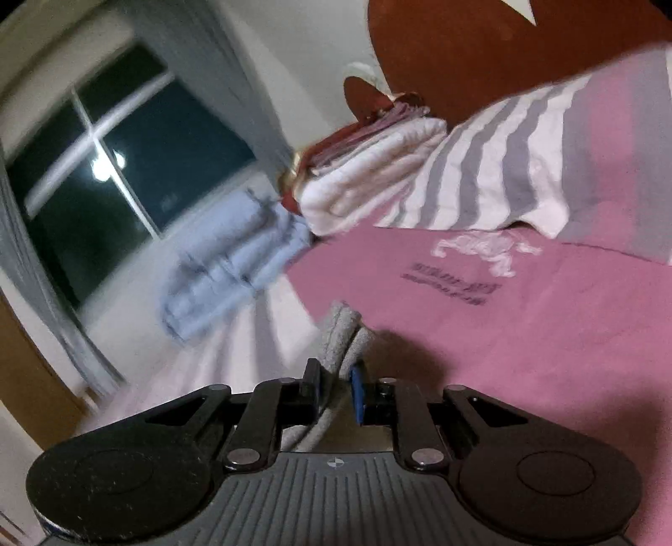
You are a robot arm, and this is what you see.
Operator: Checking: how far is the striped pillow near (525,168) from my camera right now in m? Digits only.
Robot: 0.30
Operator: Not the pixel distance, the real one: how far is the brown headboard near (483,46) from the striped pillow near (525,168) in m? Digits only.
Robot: 0.47
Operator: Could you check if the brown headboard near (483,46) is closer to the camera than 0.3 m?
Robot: no
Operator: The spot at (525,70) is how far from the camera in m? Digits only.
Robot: 0.45
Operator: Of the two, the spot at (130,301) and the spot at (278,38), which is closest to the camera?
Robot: spot at (278,38)
